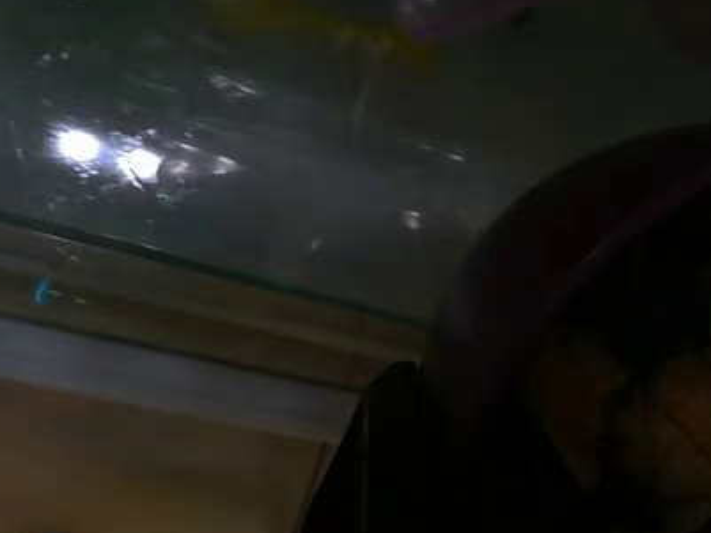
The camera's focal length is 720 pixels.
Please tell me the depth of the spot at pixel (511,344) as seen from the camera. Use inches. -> 2.9 inches
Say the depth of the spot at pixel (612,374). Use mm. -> 122 millimeters
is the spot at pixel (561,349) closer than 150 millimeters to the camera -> Yes
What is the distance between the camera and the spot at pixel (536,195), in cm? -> 10.4 centimeters
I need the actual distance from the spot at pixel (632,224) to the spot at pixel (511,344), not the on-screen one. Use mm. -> 17 millimeters
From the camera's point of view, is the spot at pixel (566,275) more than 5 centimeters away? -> Yes
